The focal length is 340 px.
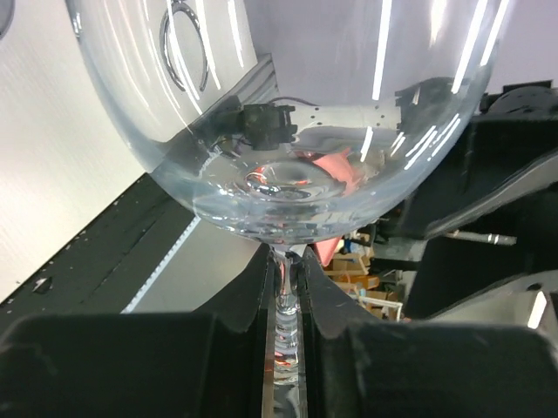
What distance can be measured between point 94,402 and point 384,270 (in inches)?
207.16

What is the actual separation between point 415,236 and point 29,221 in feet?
1.151

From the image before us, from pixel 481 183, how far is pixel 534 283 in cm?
8.1

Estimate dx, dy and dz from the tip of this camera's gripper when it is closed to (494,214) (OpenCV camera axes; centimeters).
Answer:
(13.6, -1.6, 6.9)

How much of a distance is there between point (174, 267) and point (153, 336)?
514 mm

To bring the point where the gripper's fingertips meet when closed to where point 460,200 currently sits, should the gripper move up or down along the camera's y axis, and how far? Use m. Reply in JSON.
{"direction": "up", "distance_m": 0.023}

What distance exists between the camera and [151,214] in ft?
1.539

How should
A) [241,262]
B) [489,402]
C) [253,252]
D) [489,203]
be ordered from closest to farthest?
1. [489,402]
2. [489,203]
3. [241,262]
4. [253,252]

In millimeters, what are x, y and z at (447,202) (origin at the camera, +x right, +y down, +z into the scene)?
(77, -3, 158)

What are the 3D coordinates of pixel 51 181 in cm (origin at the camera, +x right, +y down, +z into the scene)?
(-23.7, -2.9, 34.4)

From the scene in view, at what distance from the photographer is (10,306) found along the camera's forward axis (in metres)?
0.312

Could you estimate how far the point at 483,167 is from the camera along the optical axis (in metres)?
0.169

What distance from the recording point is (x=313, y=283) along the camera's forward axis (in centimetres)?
9.9

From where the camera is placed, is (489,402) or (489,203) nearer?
(489,402)

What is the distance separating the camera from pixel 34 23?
1.067 feet

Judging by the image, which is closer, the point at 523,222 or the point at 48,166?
the point at 523,222

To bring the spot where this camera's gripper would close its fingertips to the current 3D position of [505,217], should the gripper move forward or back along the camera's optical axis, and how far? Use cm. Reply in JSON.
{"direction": "forward", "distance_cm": 6.5}

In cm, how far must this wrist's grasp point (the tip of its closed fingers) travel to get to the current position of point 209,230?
47.0

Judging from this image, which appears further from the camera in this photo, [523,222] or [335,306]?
[523,222]

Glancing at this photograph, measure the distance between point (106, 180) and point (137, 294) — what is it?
155mm

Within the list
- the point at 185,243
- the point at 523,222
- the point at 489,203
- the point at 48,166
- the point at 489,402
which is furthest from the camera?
the point at 185,243

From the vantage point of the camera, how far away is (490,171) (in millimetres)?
166

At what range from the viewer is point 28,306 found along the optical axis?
12.78 inches

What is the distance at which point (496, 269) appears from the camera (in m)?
0.195

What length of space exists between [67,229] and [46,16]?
0.705 ft

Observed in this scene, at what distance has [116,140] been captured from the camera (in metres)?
0.416

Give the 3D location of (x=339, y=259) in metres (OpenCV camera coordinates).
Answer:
(0.574, 0.506, 3.486)
